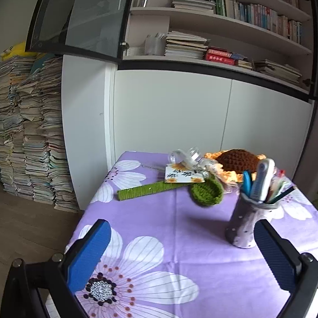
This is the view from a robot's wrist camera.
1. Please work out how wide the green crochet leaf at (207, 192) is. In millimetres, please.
72 millimetres
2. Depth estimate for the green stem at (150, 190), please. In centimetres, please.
37.1 centimetres
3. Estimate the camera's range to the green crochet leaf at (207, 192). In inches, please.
15.2 inches
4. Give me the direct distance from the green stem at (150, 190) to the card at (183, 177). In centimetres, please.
8.7 centimetres
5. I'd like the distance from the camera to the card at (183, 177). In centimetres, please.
40.6 centimetres
